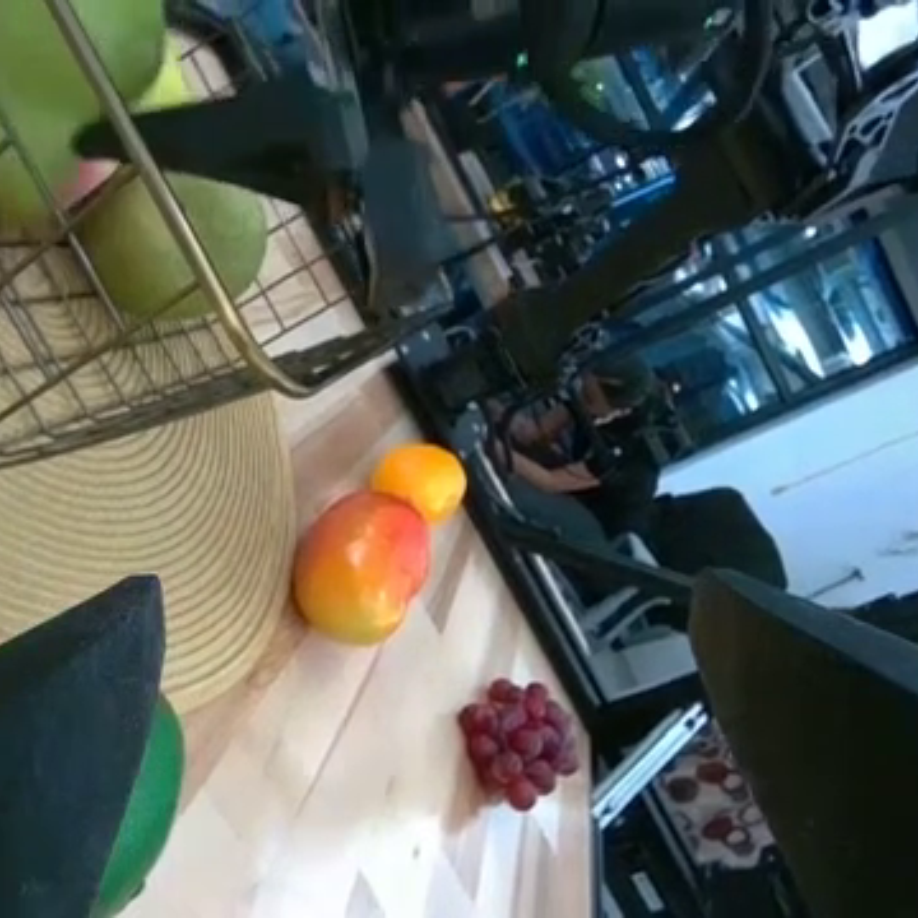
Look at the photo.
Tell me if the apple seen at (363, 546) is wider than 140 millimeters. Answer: no
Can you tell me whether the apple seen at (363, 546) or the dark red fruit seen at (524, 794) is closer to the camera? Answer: the apple
